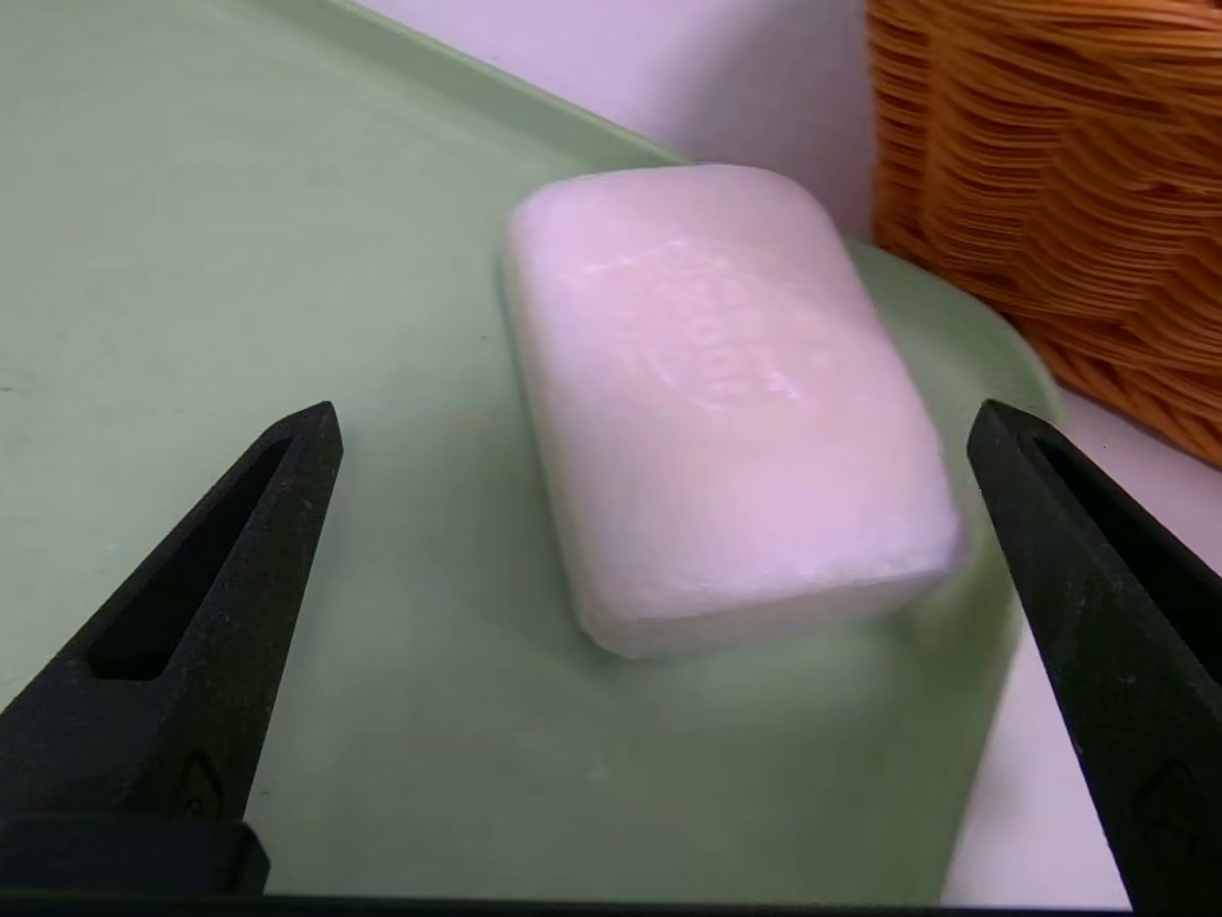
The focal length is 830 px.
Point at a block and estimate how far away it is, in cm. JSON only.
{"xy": [716, 398], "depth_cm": 12.6}
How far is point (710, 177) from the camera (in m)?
0.148
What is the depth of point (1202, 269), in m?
0.127
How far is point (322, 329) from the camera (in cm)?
16.1
